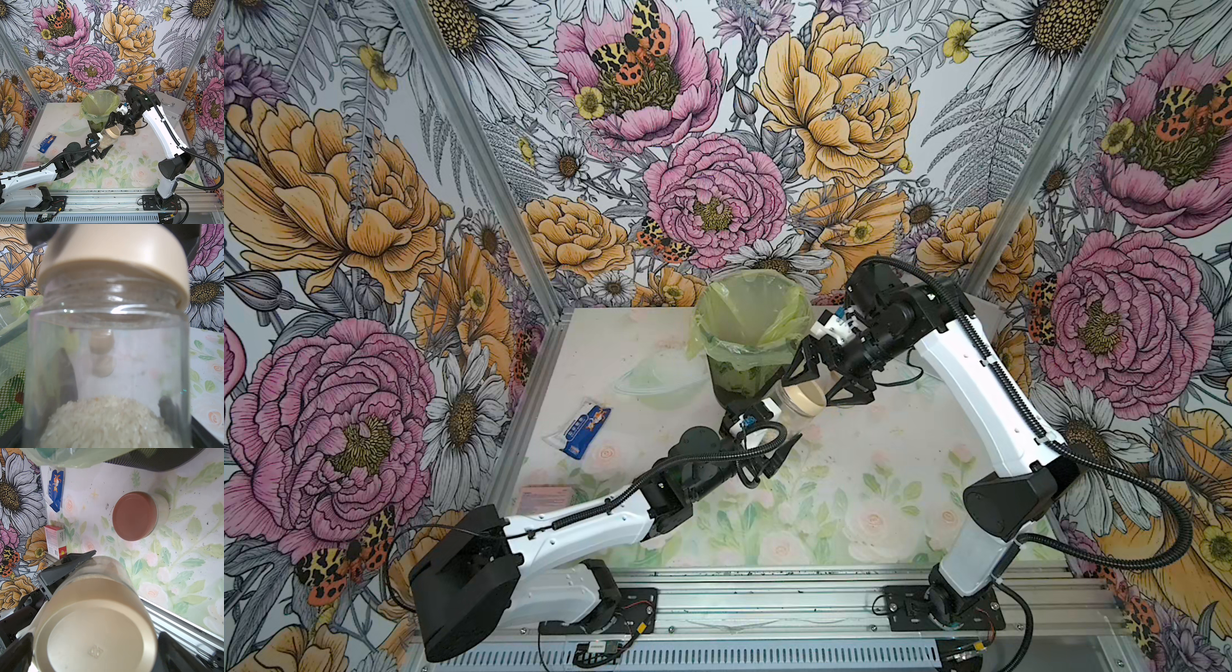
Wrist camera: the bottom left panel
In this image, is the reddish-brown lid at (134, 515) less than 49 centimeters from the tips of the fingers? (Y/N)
Y
